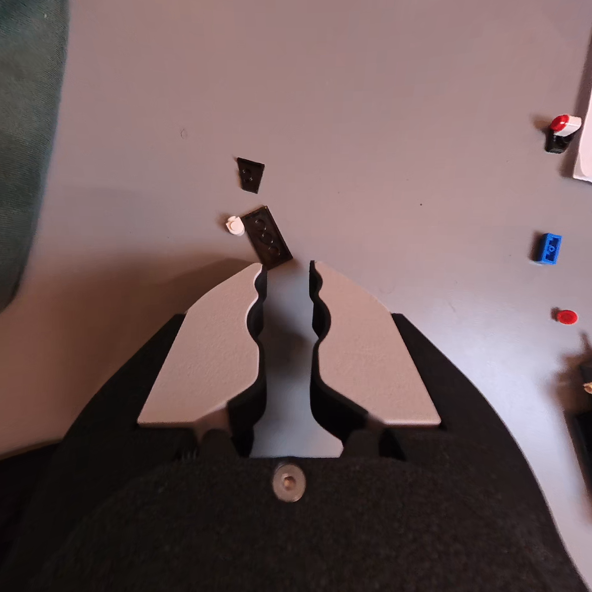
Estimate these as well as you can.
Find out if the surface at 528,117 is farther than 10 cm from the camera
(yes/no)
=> Yes.
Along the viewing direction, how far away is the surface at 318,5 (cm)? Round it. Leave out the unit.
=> 15
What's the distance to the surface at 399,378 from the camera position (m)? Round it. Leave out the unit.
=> 0.07
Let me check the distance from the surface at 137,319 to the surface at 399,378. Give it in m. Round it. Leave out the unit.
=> 0.14
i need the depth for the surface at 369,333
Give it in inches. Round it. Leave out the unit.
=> 3
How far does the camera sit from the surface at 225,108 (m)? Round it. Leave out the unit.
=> 0.15
